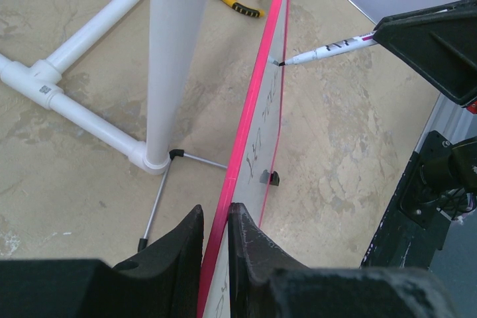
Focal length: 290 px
### The marker @ (362, 41): how far in front of the fingers, along the direction the hand points in millimeters? Leave out the unit.
138

### how much do we shift the wrist sideways to center the fingers on the marker @ (362, 41)
Report lengths in millimeters. Leave out the unit. Positive means right.
+108

